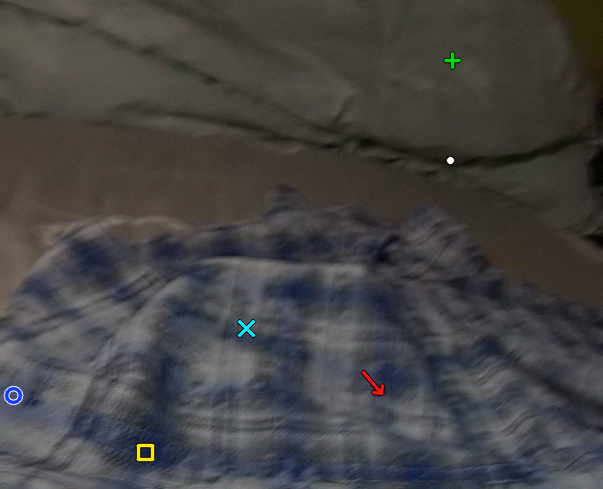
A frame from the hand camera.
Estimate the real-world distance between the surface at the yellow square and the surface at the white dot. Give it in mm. ~678 mm
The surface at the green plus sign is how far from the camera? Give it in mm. ~752 mm
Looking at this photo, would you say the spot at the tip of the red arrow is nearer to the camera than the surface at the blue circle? no
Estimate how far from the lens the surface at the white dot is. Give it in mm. ~780 mm
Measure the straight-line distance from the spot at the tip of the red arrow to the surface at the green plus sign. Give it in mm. ~611 mm
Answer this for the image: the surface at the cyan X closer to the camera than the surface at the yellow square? no
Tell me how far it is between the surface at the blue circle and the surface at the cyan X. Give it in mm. ~122 mm
